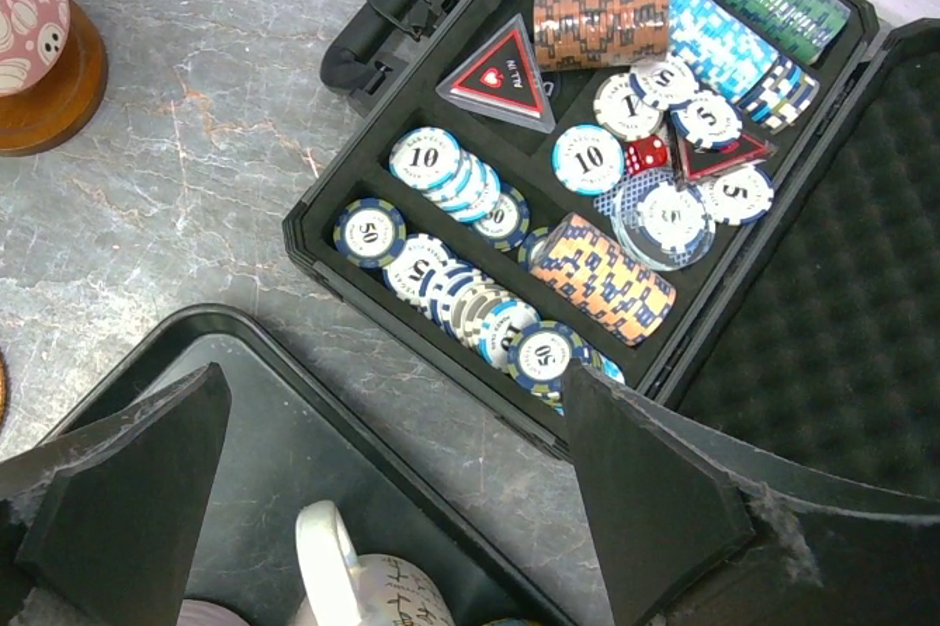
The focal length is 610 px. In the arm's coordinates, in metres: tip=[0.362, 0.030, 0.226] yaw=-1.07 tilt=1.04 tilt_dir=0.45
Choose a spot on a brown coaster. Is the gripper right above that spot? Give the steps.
Brown coaster: at (11, 125)
Going straight down, the gripper lands at: (363, 393)
Offset right in the image ≈ -0.209 m
Offset up in the image ≈ 0.154 m
Image right, in the arm's axes = (cos(yaw), sin(yaw)) = (cos(-1.07), sin(-1.07)) = (0.480, -0.877)
Image up, in the arm's axes = (-sin(yaw), cos(yaw)) = (0.877, 0.480)
Move = offset right · image right + offset up · image up = -0.209 · (0.480, -0.877) + 0.154 · (0.877, 0.480) = (0.035, 0.257) m
Target = tip + move = (0.362, 0.030) + (0.035, 0.257) = (0.397, 0.287) m
Distance to move = √(0.035² + 0.257²) = 0.259 m
Lined up (within 0.02 m)? 0.259 ≥ 0.02, so no
